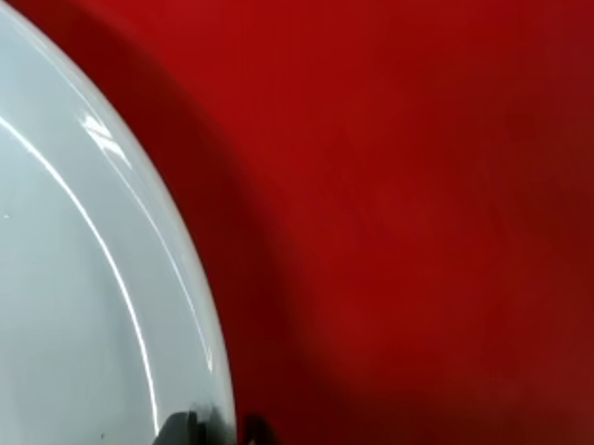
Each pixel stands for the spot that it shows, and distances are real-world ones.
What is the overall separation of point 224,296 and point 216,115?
0.03 meters

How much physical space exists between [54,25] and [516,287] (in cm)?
9.5

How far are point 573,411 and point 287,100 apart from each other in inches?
2.92

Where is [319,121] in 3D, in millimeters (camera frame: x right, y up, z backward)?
(4, 18, -113)

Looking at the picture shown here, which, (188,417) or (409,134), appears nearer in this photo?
(188,417)

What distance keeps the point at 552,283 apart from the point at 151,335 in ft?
0.23

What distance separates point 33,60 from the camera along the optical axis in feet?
0.33

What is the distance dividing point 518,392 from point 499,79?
56 mm

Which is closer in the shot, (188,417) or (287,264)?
(188,417)

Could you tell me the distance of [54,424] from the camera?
4.03 inches

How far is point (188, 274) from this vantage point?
0.336 feet

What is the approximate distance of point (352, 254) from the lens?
0.11m

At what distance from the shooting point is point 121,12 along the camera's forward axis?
11.0cm

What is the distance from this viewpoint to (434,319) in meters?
0.11

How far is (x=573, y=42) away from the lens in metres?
0.12

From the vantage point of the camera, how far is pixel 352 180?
11.2 cm

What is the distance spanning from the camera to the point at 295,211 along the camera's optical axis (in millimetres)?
111

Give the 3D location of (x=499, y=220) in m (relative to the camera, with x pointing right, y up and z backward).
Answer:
(0.035, 0.000, -0.115)

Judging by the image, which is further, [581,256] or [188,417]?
[581,256]

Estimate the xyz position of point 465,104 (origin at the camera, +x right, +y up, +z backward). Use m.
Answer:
(0.030, 0.021, -0.116)

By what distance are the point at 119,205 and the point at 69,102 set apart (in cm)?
1.9
